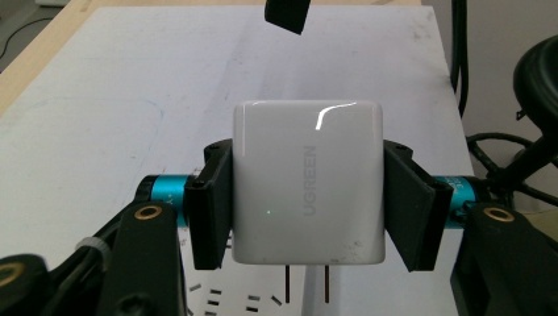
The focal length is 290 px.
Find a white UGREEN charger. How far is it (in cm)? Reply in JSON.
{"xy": [308, 142], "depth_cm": 7.7}
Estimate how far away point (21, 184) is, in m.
0.276
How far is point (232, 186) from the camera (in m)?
0.081
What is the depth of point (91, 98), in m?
0.334
